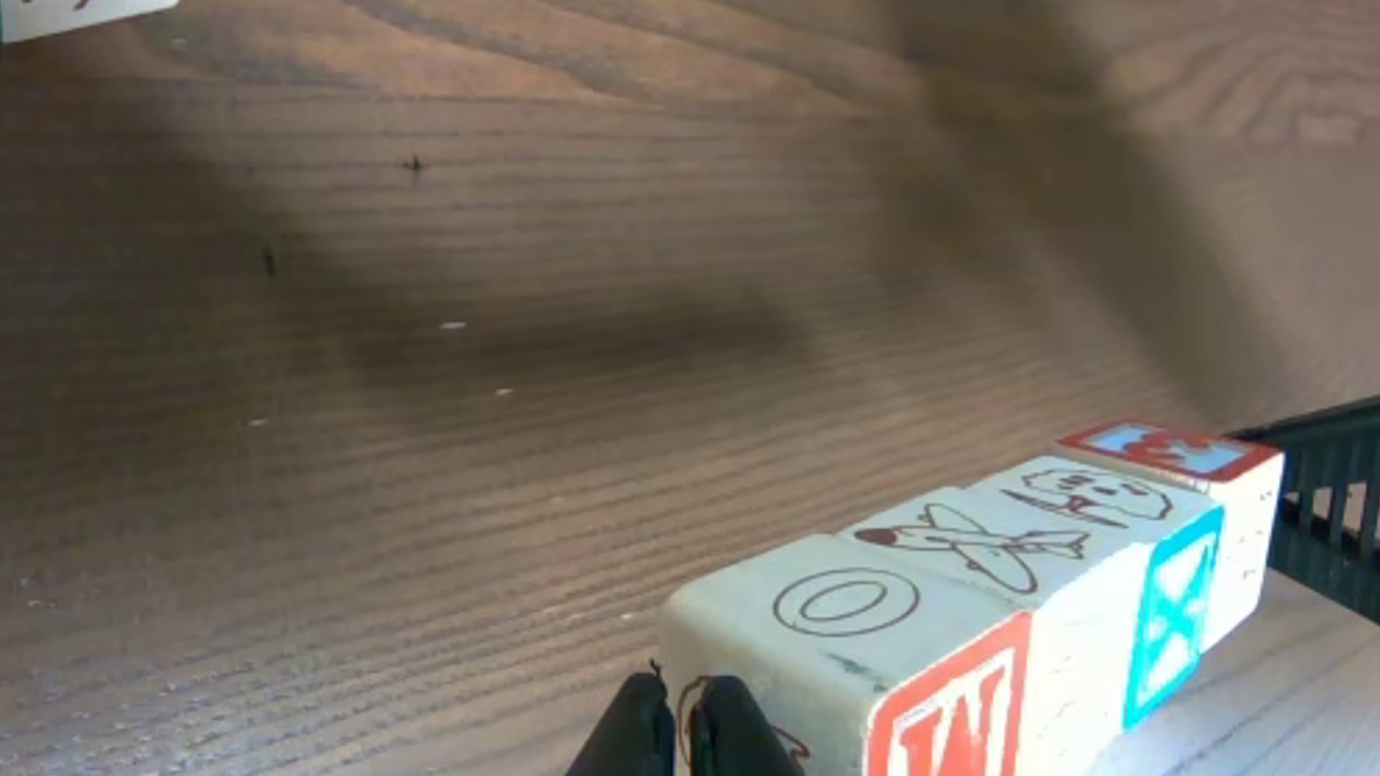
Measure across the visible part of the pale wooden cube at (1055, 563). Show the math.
True span ≈ 4.0 cm
Edges: (1003, 474), (1145, 716)
Span in the image = √((1145 - 1003)² + (716 - 474)²) = 281 px
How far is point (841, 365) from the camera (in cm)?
26.4
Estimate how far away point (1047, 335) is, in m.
0.33
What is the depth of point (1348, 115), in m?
0.58
